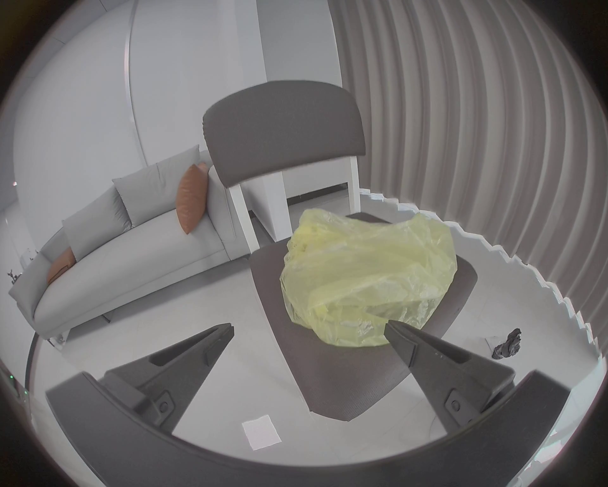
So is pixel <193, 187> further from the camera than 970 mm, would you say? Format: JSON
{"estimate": false}
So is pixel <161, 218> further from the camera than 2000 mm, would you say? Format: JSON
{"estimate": false}
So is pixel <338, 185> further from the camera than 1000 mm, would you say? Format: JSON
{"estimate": true}
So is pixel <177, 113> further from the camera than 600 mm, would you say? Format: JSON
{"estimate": true}
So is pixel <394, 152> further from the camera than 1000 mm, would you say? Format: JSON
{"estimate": true}
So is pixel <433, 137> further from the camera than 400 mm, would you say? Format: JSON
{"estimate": true}
